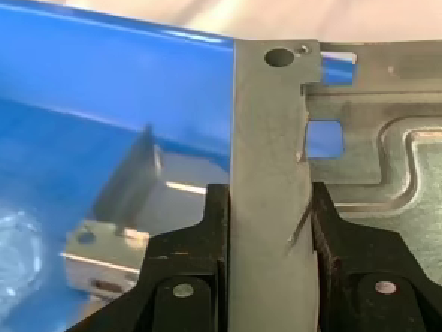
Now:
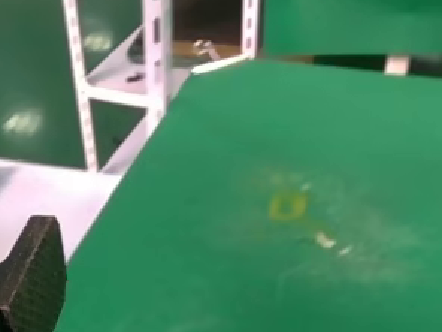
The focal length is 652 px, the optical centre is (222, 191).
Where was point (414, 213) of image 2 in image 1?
out of view
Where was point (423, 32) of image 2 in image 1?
out of view
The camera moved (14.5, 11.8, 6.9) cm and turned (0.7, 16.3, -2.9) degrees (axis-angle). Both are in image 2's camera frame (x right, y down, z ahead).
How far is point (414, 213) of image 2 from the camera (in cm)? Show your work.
Match in image 1: out of view, so can't triangulate
Depth ≈ 59.6 cm
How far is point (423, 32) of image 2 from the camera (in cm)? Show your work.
Match in image 1: out of view, so can't triangulate
Depth ≈ 155.9 cm
